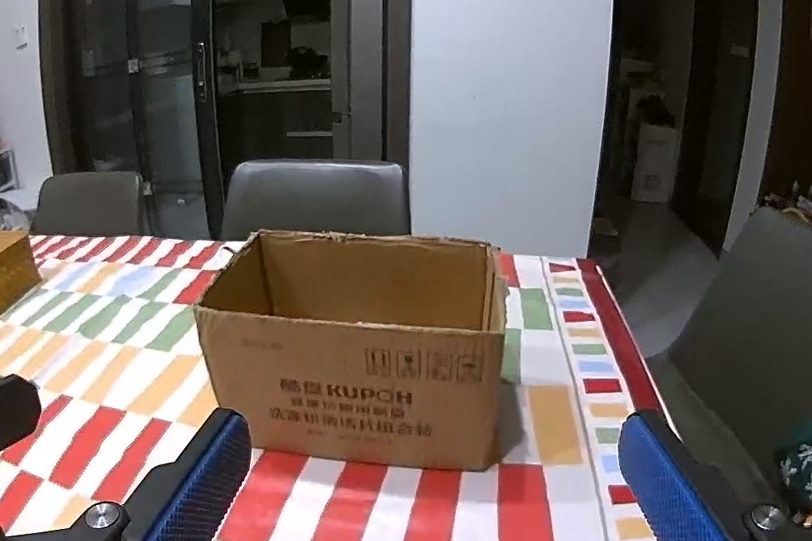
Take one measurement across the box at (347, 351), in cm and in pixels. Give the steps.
True size ≈ 20.2 cm
Edges: (340, 459), (355, 236)
Apparent size = √((355 − 340)² + (459 − 236)²) = 224 px
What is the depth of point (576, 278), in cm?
71.8
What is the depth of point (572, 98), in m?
1.369
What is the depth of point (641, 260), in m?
2.543
